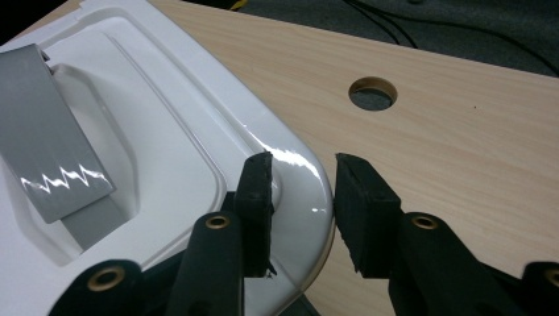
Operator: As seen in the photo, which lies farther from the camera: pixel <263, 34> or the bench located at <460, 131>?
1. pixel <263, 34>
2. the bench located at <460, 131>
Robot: 1
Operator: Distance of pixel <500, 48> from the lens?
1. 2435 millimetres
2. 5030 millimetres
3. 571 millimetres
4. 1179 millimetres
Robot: 4
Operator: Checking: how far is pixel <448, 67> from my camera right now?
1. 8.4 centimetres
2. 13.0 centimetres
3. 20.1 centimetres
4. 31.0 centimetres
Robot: 4
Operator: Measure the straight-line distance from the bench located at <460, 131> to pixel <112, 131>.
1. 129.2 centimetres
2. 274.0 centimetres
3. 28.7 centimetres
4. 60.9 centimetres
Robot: 3
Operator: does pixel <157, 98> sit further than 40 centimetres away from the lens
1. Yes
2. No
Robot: 2
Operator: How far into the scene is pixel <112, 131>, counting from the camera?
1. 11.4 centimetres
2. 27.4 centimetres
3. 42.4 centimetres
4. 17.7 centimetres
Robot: 4
